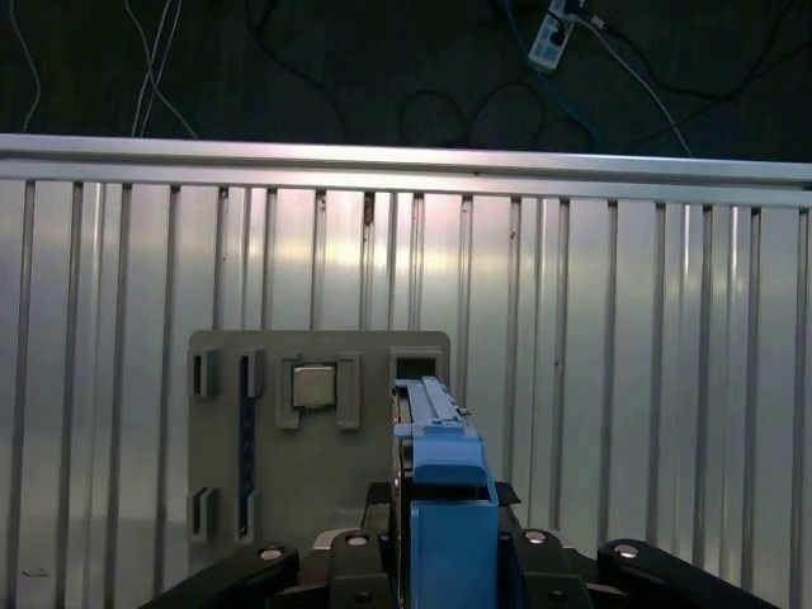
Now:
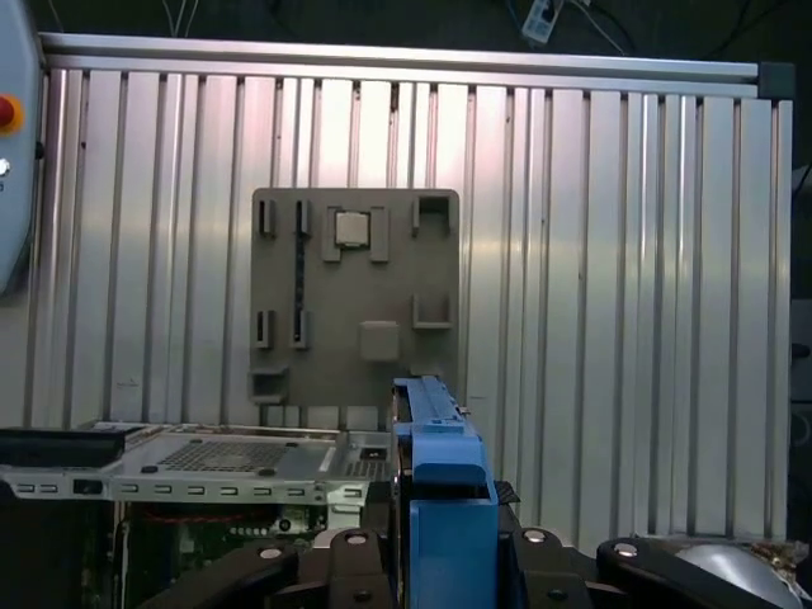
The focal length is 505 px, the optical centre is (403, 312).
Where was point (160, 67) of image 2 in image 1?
[74, 175]
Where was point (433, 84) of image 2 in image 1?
[417, 193]
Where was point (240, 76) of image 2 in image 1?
[174, 185]
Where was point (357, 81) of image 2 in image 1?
[321, 190]
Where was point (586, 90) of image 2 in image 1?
[612, 199]
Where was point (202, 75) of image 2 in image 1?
[126, 183]
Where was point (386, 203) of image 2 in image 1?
[357, 351]
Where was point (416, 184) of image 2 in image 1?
[397, 323]
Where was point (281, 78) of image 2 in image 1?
[225, 186]
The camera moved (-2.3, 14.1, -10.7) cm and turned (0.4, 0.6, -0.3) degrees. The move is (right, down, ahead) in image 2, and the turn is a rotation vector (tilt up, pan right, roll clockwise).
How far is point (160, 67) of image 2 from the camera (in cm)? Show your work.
In image 1: (74, 175)
Lens distortion: small
Corrected for the turn = (74, 175) rotated by (-0.4, -0.6, 0.3) degrees = (68, 176)
Disparity in y = 176 - 67 = 109 px
Pixels from centre = 176 - 312 = -136 px
Depth = (focal length * move down - pixels from centre * move ahead) / disparity = (505 * 14.1 - (-136) * (-10.7)) / 109 = (7120.5 - 1455.2) / 109 = 5665.3 / 109 = 52.0 cm
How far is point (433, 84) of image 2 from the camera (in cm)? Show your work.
In image 1: (417, 193)
Lens distortion: small
Corrected for the turn = (417, 193) rotated by (-0.4, -0.6, 0.3) degrees = (412, 197)
Disparity in y = 197 - 84 = 113 px
Pixels from centre = 197 - 312 = -115 px
Depth = (focal length * move down - pixels from centre * move ahead) / disparity = (505 * 14.1 - (-115) * (-10.7)) / 113 = (7120.5 - 1230.5) / 113 = 5890 / 113 = 52.1 cm
